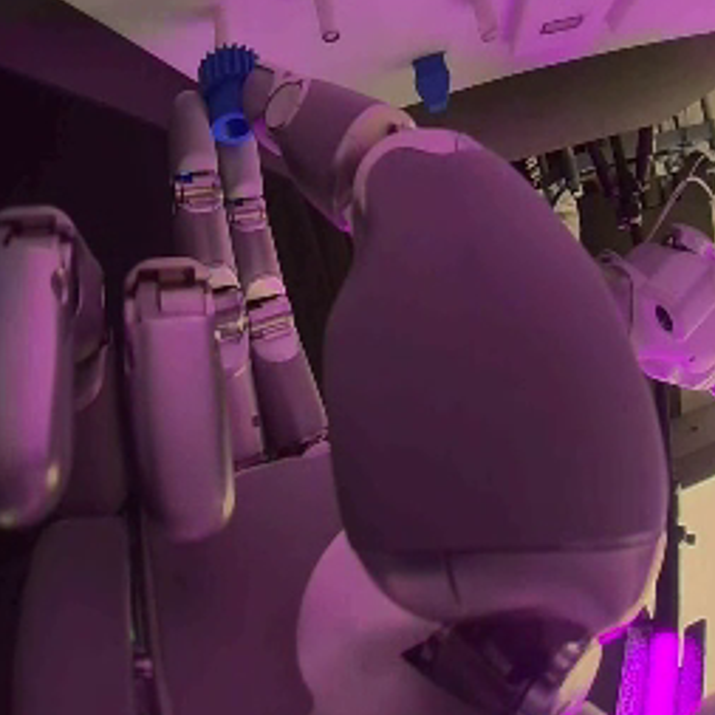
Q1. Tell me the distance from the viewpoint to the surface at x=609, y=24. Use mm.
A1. Approximately 152 mm.

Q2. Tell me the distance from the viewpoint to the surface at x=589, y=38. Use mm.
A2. Approximately 164 mm.

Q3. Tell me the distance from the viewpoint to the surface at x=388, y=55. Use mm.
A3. Approximately 170 mm.

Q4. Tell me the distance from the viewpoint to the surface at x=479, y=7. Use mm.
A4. Approximately 133 mm.

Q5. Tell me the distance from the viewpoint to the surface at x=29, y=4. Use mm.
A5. Approximately 73 mm.

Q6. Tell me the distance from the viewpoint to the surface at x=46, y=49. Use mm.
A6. Approximately 96 mm.

